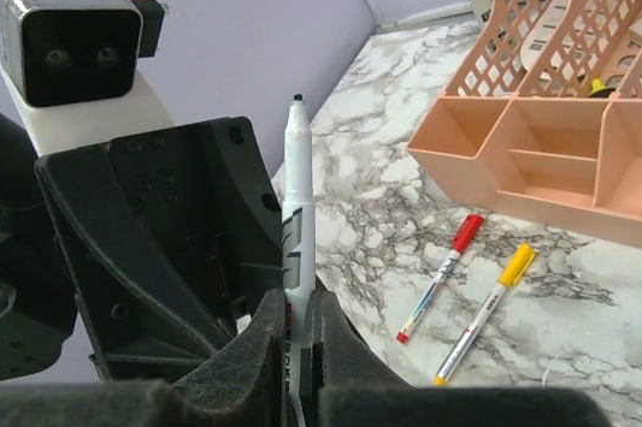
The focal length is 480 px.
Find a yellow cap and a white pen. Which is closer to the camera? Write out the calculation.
Yellow cap: pixel (523, 256), depth ≈ 39.5 cm
White pen: pixel (299, 213), depth ≈ 14.0 cm
Comparison: 14.0 < 39.5
Closer to the camera: white pen
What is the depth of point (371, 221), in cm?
55.8
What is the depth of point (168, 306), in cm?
15.5
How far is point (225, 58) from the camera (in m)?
0.719
